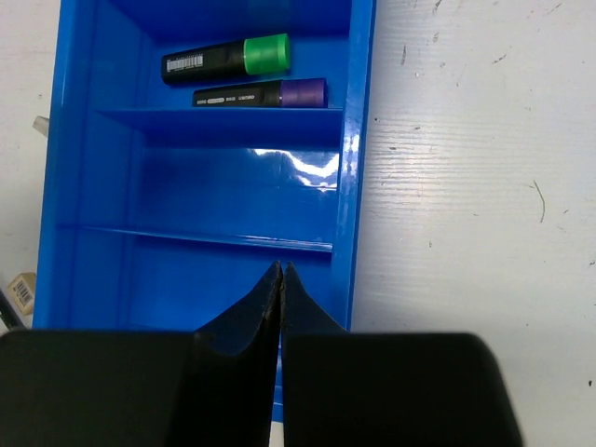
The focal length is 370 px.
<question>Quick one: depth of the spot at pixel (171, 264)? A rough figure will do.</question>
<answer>12 inches or so.</answer>
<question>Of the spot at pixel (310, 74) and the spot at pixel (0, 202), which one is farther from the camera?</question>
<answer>The spot at pixel (0, 202), by depth.</answer>
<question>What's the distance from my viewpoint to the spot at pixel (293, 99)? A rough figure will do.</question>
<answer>Estimated at 10 inches.</answer>
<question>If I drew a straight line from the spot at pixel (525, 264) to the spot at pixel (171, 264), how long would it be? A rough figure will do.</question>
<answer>My estimate is 10 inches.</answer>
